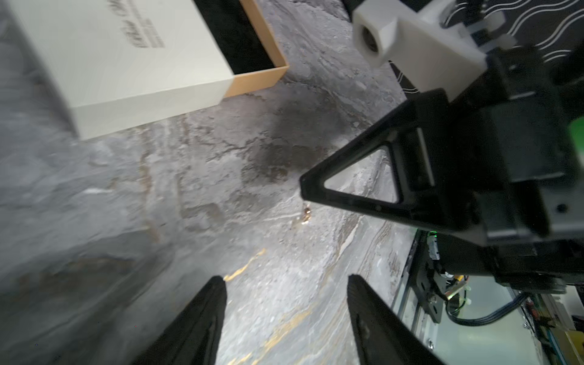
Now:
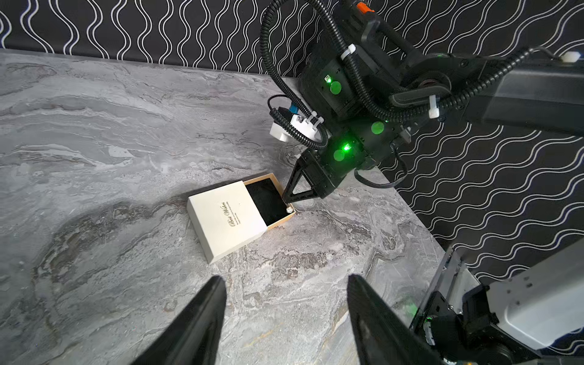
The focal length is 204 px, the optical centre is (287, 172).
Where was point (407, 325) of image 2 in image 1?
[411, 240]
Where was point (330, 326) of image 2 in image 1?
[334, 250]
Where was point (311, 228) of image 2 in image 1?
[307, 110]
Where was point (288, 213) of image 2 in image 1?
[274, 65]
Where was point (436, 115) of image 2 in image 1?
moved
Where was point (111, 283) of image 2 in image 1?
out of view
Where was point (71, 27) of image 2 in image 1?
out of view
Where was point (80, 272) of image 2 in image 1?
out of view
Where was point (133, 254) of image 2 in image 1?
out of view
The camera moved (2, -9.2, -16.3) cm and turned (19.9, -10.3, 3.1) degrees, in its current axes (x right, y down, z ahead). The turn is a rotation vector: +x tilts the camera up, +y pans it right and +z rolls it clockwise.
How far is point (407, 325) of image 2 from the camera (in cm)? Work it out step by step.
In image 1: (411, 240)
Lens distortion: small, but non-square pixels can throw off triangulation
Depth by eye ~ 39.2 cm
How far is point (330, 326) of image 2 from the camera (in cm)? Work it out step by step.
In image 1: (334, 250)
Lens distortion: small, but non-square pixels can throw off triangulation
Depth by eye ~ 32.5 cm
